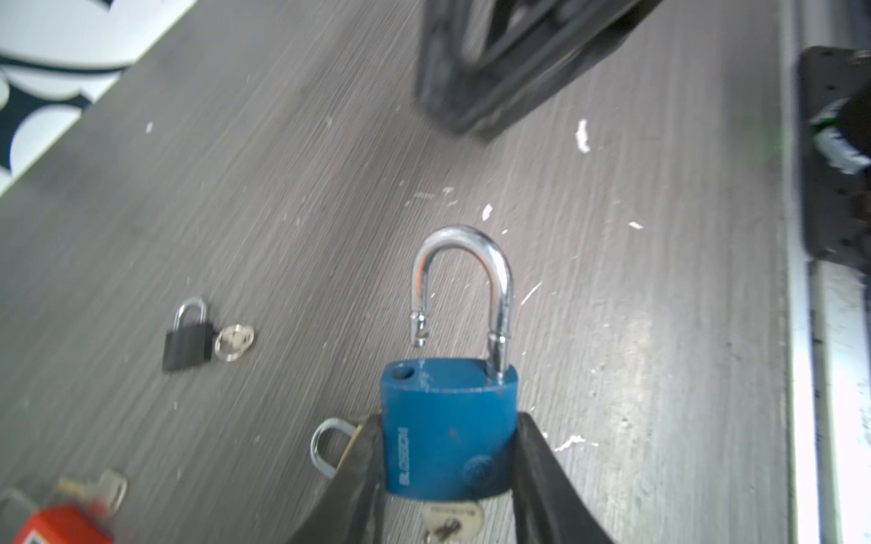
How far back from the lens is the blue padlock at <449, 401>? Measure in mm. Tell me briefly.
Its depth is about 78 mm.
Tell me how long the black padlock at <186, 348> is, end to end. Measure in mm. Tell me briefly.
About 57 mm, I think.
Jaw opening for the black padlock at <186, 348>? Measure in mm. Tell me briefly.
I'd put it at 37 mm.
The black padlock at <186, 348> or the shackle at <457, 236>: which one is nearer the camera? Tell me briefly.
The shackle is closest.
